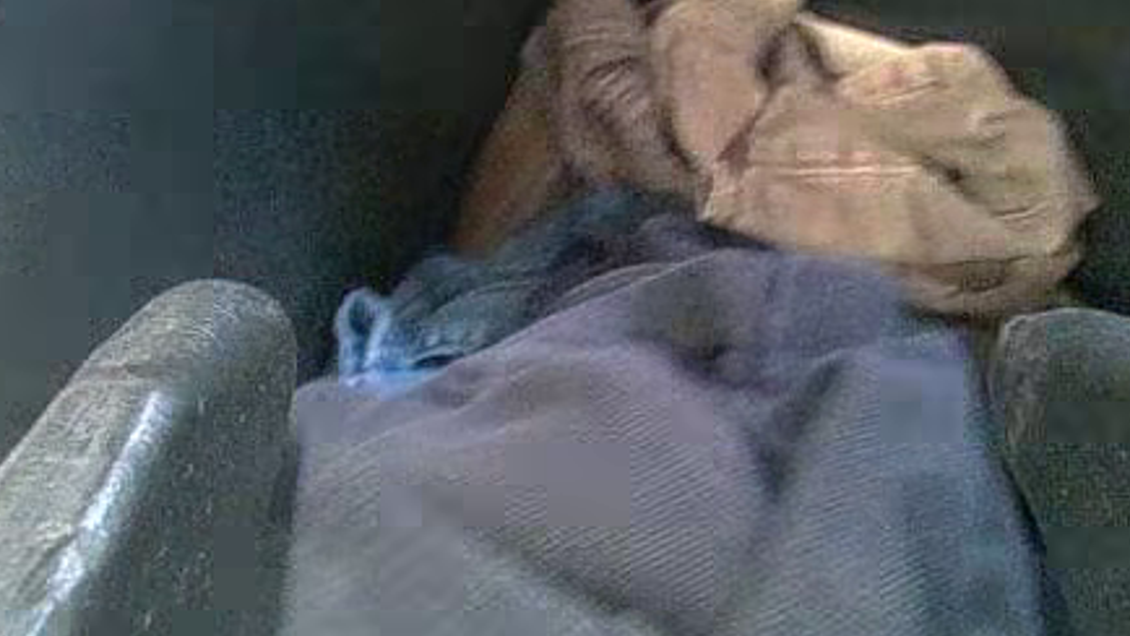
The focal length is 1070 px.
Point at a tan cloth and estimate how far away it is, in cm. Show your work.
Location: (811, 131)
Edges: (516, 88), (1078, 164)
Size in the image = sqrt((1078 - 516)**2 + (164 - 88)**2) = 567 px
Actual size ~ 18.9 cm
Distance from the camera = focal length * actual size / size in the image = 1070 * 18.9 / 567 = 35.7 cm
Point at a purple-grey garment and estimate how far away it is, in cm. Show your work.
Location: (670, 579)
Edges: (295, 539), (1027, 539)
Size in the image = 1027 - 295 = 732 px
Actual size ~ 7.1 cm
Distance from the camera = focal length * actual size / size in the image = 1070 * 7.1 / 732 = 10.4 cm
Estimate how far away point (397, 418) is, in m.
0.126
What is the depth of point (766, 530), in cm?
10.8
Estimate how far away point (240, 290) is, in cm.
9.5
